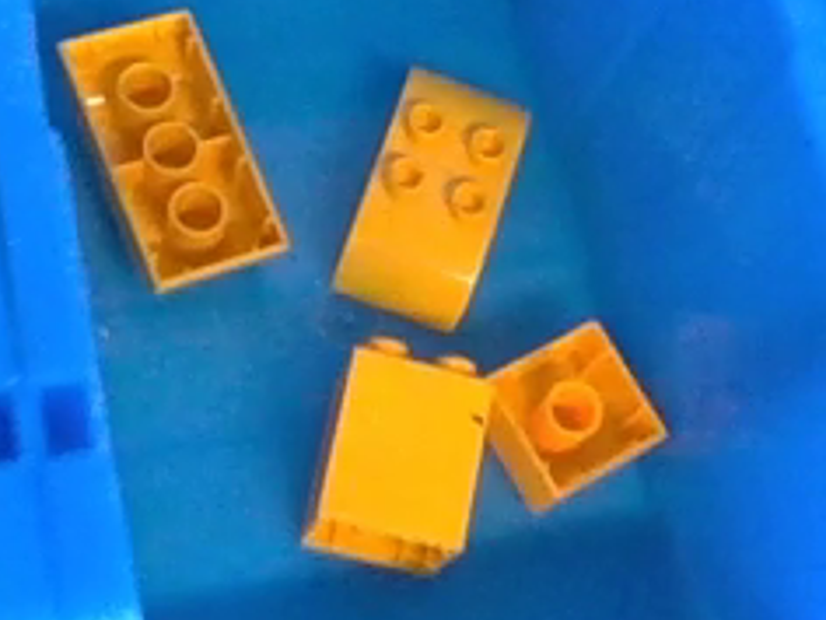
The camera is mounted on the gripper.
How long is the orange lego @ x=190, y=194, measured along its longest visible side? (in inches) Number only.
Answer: 2.4
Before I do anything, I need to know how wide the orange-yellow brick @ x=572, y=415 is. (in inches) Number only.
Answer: 1.4
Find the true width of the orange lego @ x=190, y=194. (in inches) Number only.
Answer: 1.3
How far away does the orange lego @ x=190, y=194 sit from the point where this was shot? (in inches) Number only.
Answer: 12.1
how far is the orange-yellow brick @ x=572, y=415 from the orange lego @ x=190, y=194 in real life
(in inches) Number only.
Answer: 4.0
